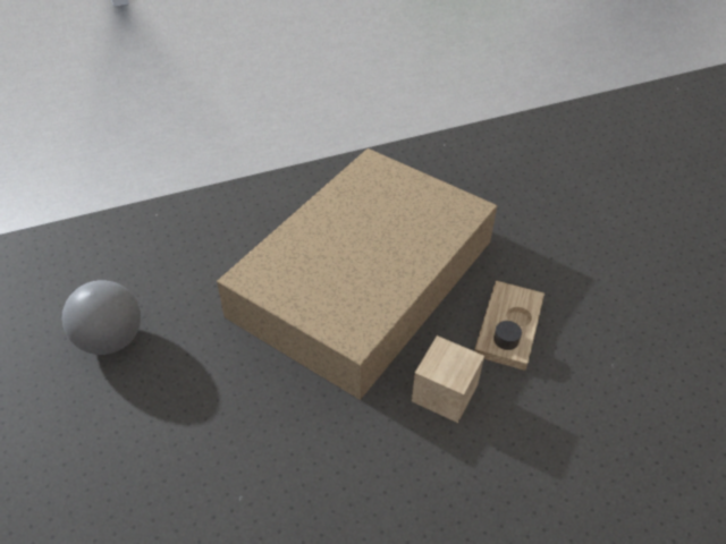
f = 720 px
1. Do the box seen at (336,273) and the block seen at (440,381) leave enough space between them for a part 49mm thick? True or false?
false
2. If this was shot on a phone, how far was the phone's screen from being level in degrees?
43
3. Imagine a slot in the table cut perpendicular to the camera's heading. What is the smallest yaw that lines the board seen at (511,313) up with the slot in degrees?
71
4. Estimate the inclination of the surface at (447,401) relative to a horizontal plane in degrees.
90
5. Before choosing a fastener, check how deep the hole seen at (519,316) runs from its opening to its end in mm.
8
